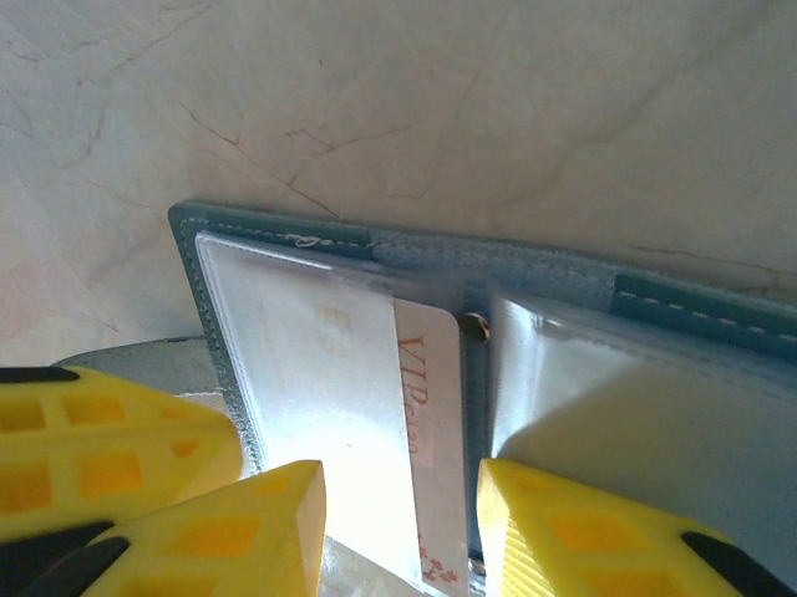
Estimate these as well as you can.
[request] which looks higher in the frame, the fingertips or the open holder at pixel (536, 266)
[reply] the open holder at pixel (536, 266)
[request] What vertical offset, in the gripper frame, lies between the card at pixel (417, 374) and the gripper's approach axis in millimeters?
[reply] 19 mm up
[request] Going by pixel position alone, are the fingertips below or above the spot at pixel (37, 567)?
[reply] above
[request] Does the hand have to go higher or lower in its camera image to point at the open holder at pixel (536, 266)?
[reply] up
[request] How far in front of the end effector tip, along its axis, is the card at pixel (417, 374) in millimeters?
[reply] 8 mm
